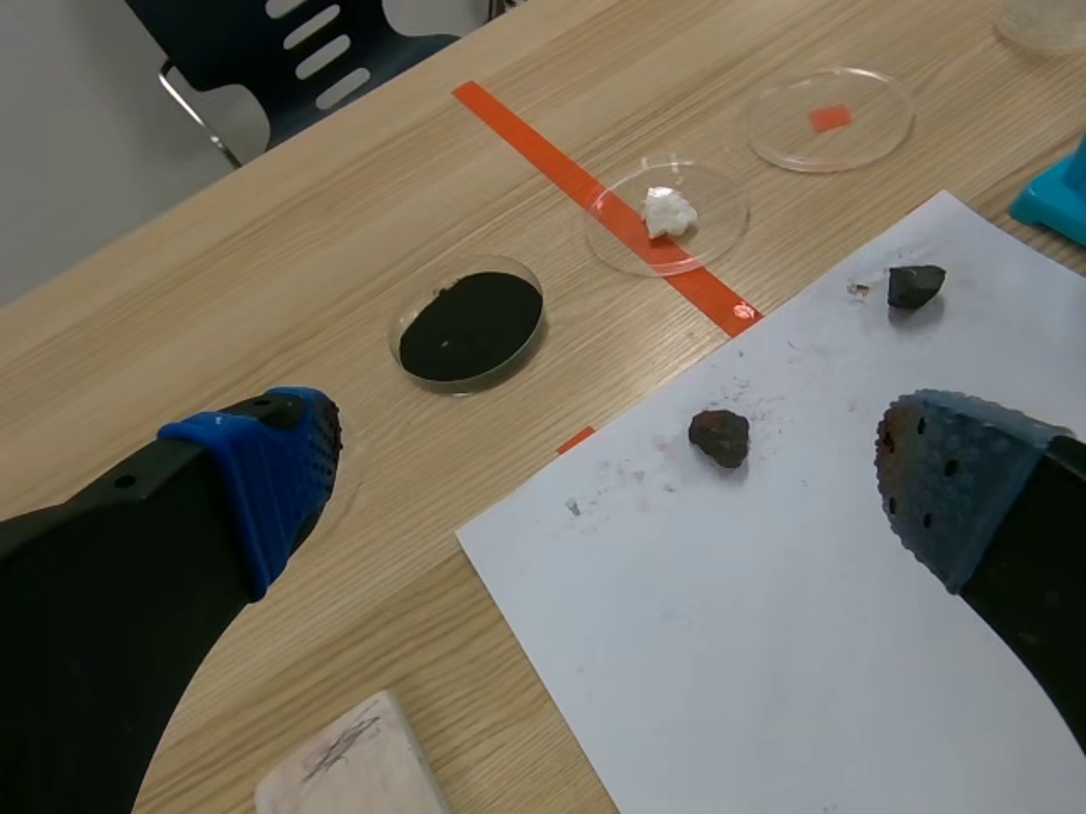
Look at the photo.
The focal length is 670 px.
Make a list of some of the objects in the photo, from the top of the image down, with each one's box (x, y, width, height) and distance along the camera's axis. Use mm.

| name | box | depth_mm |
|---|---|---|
| dark chair | [126, 0, 330, 168] | 1055 |
| petri dish | [748, 68, 167, 105] | 391 |
| orange tape strip | [453, 81, 309, 256] | 346 |
| petri dish | [585, 156, 163, 120] | 383 |
| white crumpled chunk | [641, 187, 56, 52] | 361 |
| white paper sheet | [458, 193, 628, 621] | 263 |
| petri dish | [389, 256, 157, 139] | 368 |
| dark brown rock | [887, 265, 60, 45] | 297 |
| black powder | [399, 271, 144, 111] | 366 |
| blue plastic object | [158, 388, 183, 212] | 94 |
| dark brown rock | [689, 410, 61, 58] | 280 |

